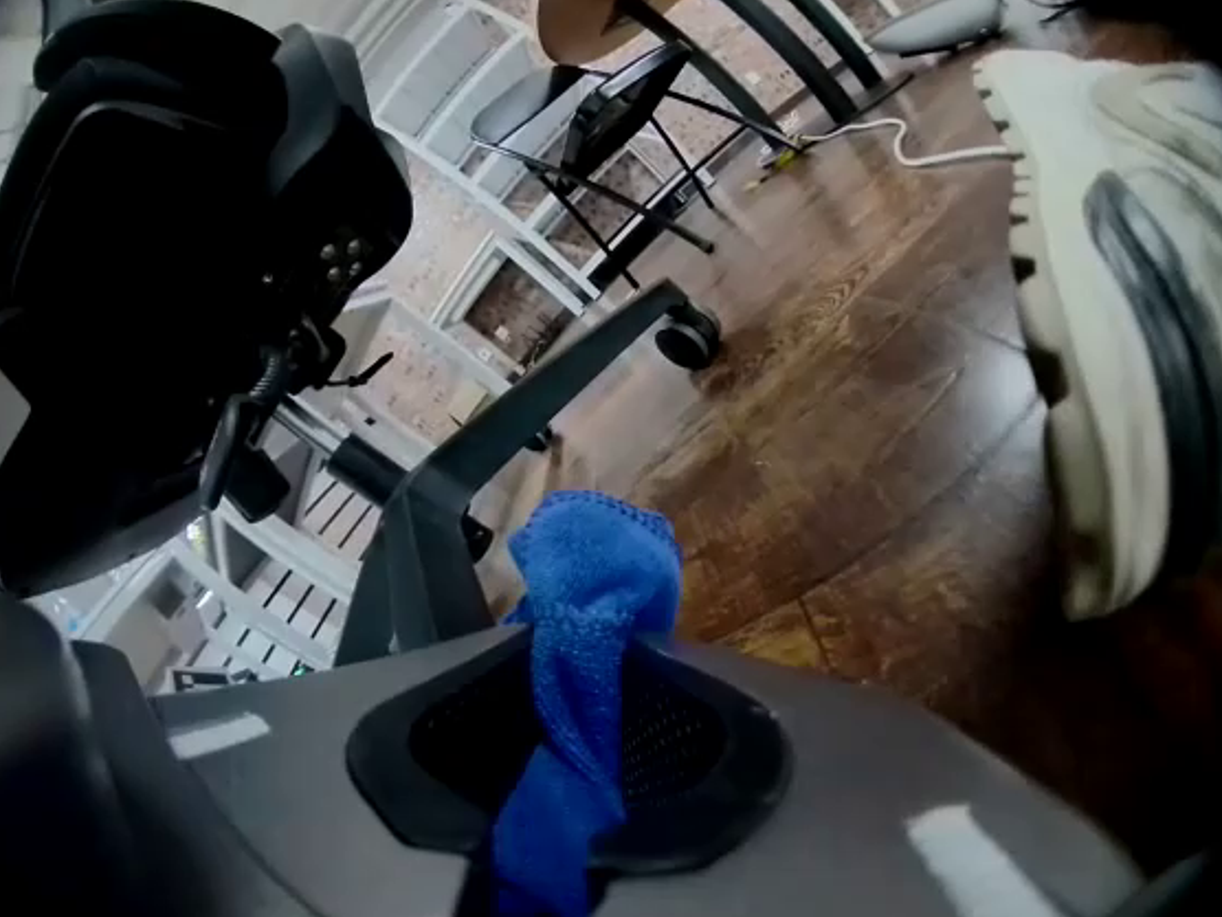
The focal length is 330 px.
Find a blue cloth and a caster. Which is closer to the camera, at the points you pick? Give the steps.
Blue cloth: pixel (587, 605), depth: about 9.6 cm
Caster: pixel (691, 341), depth: about 32.9 cm
Depths: 9.6 < 32.9
Closer: blue cloth
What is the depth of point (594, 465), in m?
0.407
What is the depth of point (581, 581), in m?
0.098
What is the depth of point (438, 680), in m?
0.064
